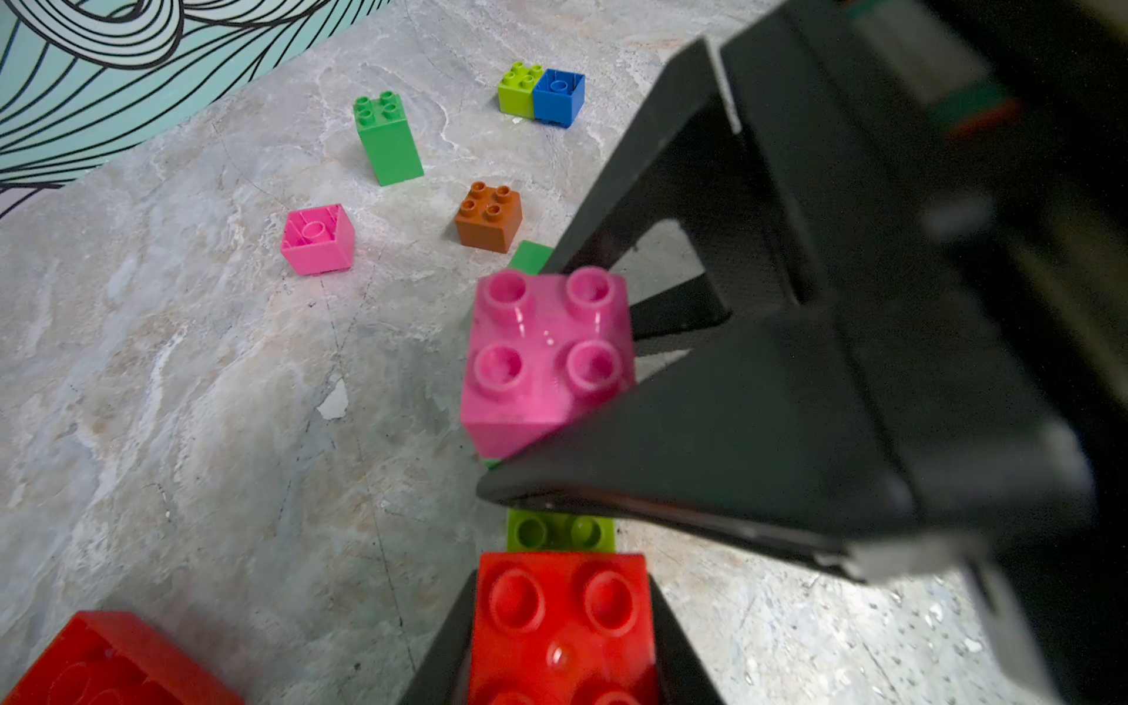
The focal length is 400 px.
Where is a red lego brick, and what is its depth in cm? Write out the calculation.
Position in the image: (562, 628)
Edges: (473, 628), (653, 628)
Apparent size = 653 - 473 = 180 px
Physical size ≈ 3.2 cm
Depth = focal length · physical size / apparent size = 400 · 3.2 / 180 = 7.1 cm
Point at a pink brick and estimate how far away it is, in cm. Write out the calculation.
Position in the image: (546, 361)
Edges: (545, 274), (548, 434)
Apparent size = √((548 - 545)² + (434 - 274)²) = 160 px
Physical size ≈ 2.9 cm
Depth = focal length · physical size / apparent size = 400 · 2.9 / 160 = 7.2 cm
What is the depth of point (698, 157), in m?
0.066
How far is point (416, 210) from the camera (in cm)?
27.7
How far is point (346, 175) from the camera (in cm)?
29.8
